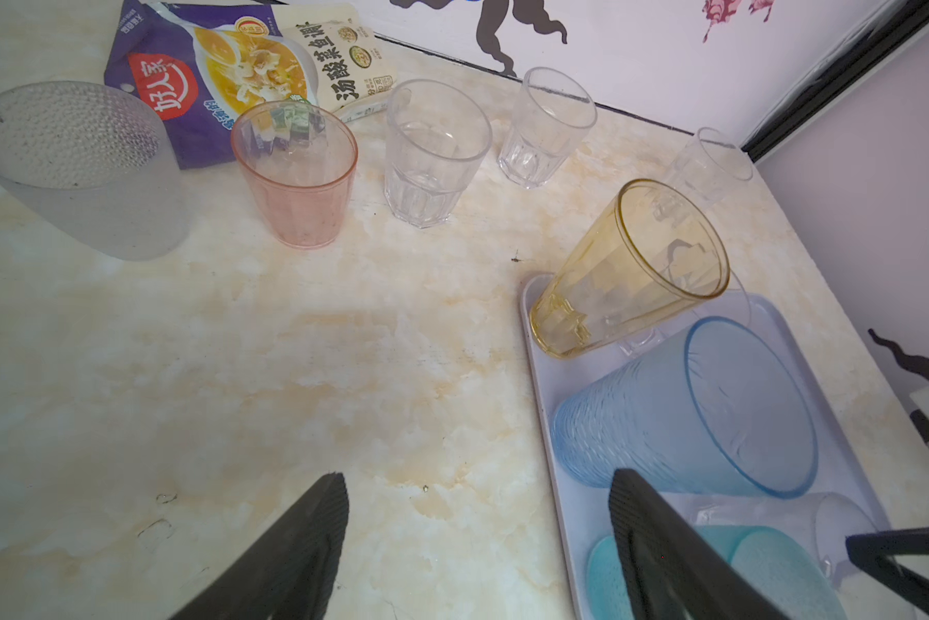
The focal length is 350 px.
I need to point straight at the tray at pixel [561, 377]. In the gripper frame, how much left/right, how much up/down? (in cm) 7.8 to the right, 11.0 down
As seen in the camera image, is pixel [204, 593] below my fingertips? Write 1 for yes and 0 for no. 1
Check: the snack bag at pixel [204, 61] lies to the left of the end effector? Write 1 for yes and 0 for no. 1
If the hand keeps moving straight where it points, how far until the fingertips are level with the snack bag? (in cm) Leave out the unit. 30.4
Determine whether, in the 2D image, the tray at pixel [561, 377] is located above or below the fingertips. above
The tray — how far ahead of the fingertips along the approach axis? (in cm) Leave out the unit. 18.0
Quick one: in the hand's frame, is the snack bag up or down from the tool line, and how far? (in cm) 12.3 up
